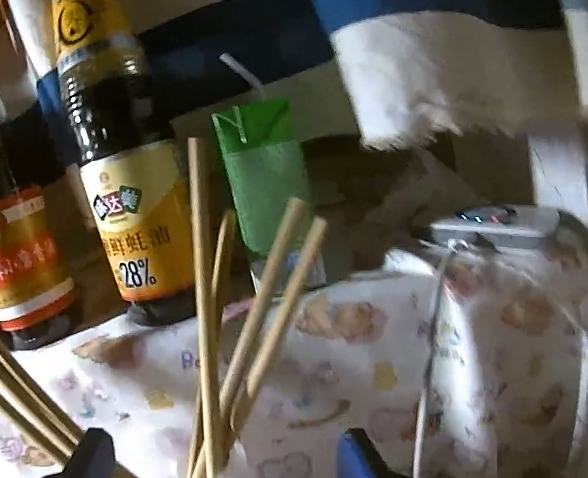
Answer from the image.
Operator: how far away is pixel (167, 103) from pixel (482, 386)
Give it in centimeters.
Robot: 26.5 centimeters
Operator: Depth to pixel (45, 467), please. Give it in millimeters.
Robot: 224 millimeters
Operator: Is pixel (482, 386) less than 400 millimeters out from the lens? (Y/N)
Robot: Y
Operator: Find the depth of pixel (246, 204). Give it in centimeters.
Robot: 22.3 centimeters
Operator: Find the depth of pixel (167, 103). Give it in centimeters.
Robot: 26.3 centimeters
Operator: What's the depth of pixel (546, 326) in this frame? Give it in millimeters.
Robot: 230 millimeters
